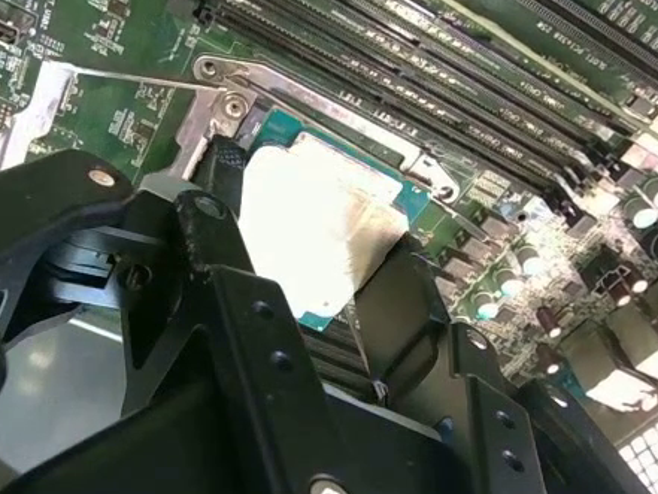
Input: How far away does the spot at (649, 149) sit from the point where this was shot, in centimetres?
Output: About 19.0 cm
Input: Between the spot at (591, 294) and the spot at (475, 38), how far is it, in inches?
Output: About 4.8 in
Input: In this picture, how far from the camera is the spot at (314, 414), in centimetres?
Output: About 7.2 cm
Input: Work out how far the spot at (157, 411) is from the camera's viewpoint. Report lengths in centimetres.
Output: About 7.0 cm
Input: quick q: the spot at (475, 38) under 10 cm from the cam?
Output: No
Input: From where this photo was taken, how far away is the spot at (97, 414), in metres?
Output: About 0.212 m
